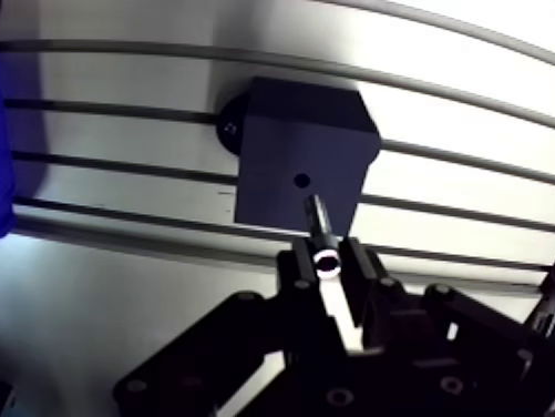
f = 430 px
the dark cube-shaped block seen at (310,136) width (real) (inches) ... 2.8
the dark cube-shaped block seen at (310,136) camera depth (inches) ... 9.0
